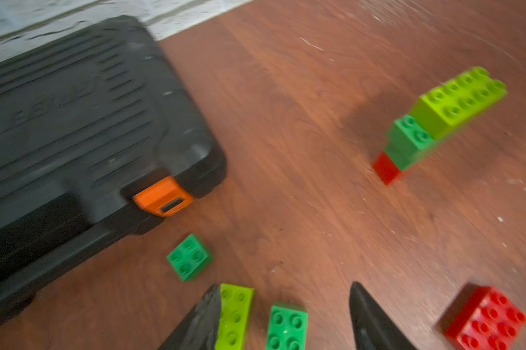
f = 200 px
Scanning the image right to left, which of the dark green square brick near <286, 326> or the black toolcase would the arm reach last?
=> the black toolcase
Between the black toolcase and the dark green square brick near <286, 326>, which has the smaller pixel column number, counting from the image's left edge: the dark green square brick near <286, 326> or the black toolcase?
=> the black toolcase
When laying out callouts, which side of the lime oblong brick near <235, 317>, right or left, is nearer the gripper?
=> right
